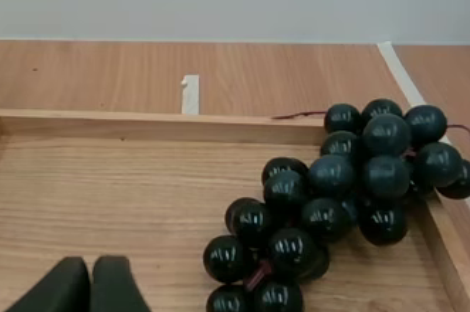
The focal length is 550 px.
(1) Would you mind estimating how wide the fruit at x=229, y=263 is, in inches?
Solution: Looks like 0.8 inches.
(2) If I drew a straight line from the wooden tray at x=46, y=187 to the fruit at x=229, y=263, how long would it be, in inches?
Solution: The distance is about 5.1 inches.
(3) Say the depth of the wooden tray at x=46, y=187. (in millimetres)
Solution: 321 millimetres or so.
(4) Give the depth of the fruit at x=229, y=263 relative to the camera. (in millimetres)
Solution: Looks like 237 millimetres.
